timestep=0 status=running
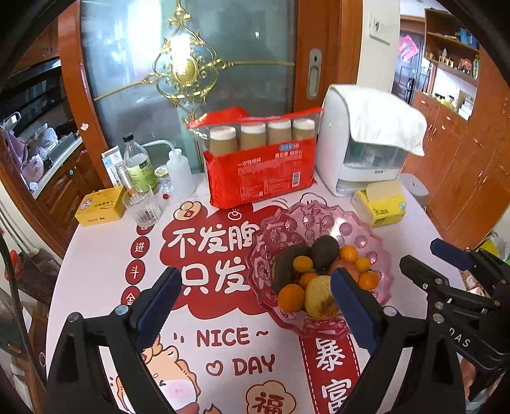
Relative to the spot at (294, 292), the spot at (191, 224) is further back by 0.186 m.
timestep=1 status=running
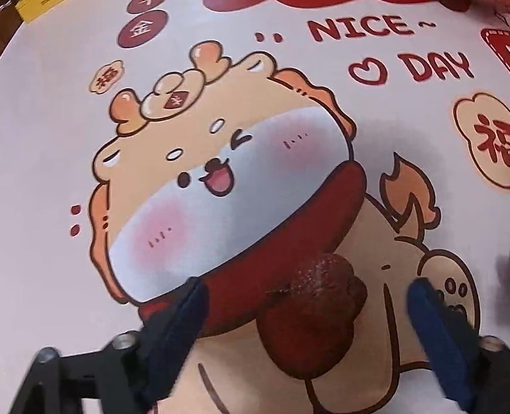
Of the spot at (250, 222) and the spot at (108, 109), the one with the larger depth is the spot at (108, 109).
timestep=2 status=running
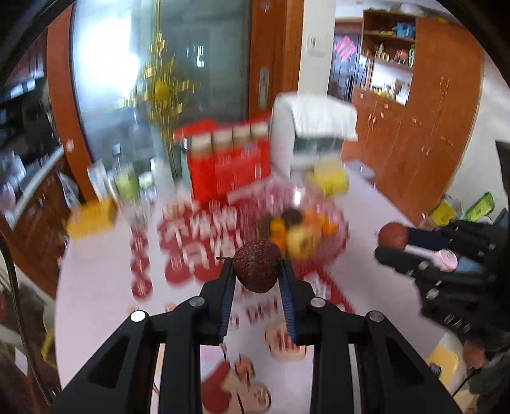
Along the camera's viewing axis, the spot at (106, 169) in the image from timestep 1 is 0.181 m out.
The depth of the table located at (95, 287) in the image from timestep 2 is 0.343 m.
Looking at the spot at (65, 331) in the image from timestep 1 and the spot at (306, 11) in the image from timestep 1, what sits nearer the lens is the spot at (65, 331) in the image from timestep 1.
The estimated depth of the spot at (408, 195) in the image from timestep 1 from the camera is 0.148 m.
